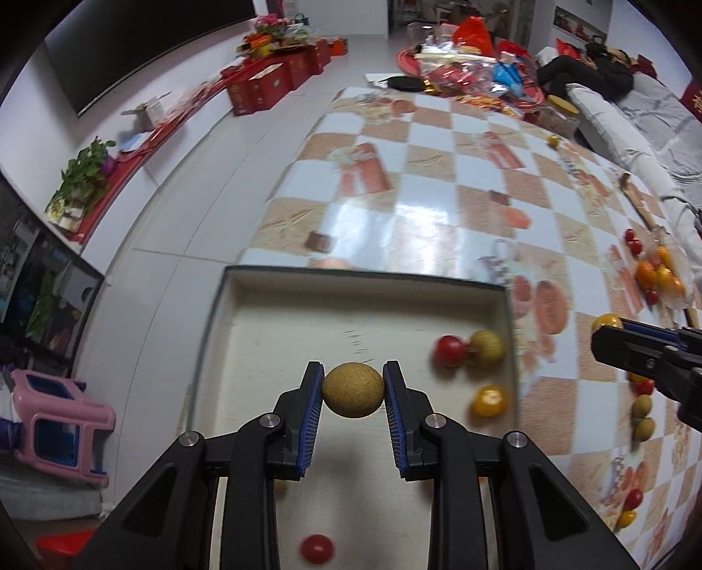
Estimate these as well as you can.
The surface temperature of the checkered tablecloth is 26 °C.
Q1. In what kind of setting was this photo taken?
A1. Inside a home, in a living area

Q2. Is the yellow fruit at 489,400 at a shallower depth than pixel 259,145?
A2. Yes.

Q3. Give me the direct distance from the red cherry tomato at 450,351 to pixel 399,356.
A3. 0.037 m.

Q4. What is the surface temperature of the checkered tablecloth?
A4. 26 °C

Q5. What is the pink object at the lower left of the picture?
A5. It is a pink plastic stool.

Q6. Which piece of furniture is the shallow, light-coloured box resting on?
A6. The table with the checkered cover

